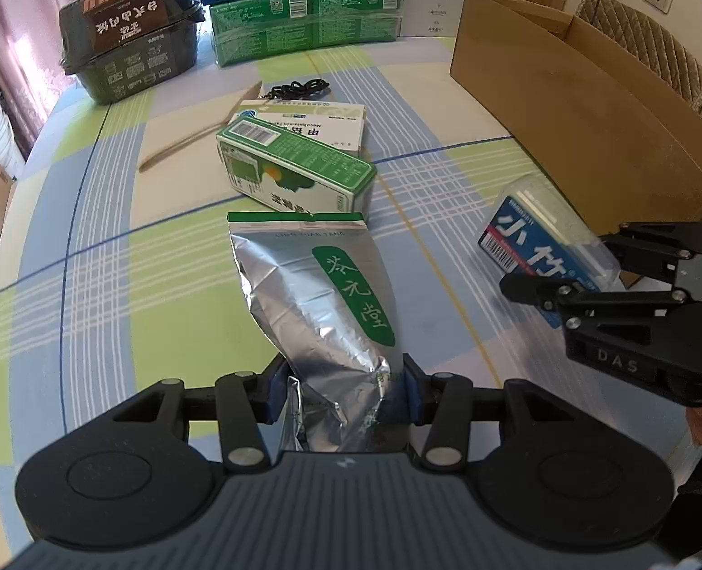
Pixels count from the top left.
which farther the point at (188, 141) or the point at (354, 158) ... the point at (188, 141)
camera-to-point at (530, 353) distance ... 20 centimeters
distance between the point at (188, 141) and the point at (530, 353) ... 35 centimeters
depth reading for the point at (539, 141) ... 27 centimeters
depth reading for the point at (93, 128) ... 30 centimeters
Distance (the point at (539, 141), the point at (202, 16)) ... 43 centimeters
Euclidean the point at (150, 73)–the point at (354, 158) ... 35 centimeters
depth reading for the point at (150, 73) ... 32 centimeters
